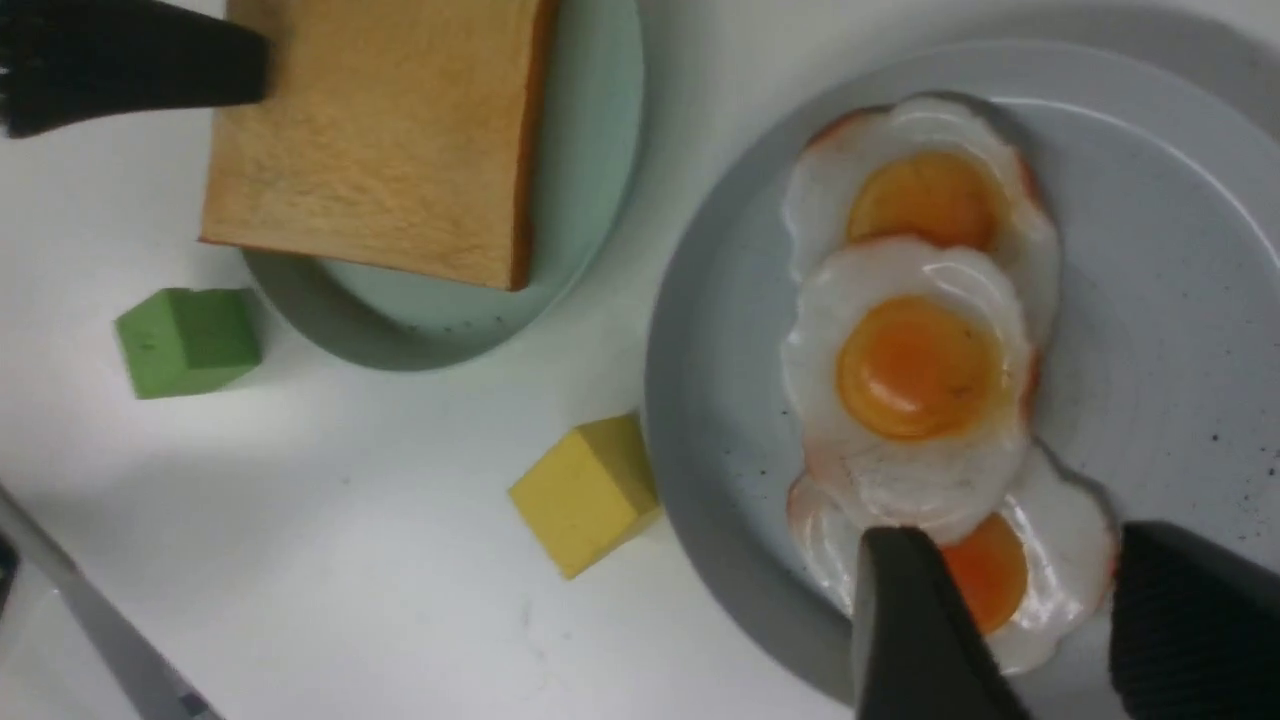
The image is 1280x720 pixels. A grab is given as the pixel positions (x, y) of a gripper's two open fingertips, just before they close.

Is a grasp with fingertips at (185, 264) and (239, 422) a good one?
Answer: Yes

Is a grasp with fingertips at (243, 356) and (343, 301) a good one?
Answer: No

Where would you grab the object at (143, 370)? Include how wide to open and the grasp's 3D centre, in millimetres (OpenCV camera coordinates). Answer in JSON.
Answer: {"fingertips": [[203, 415], [212, 270]], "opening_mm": 61, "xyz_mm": [-187, -14, 378]}

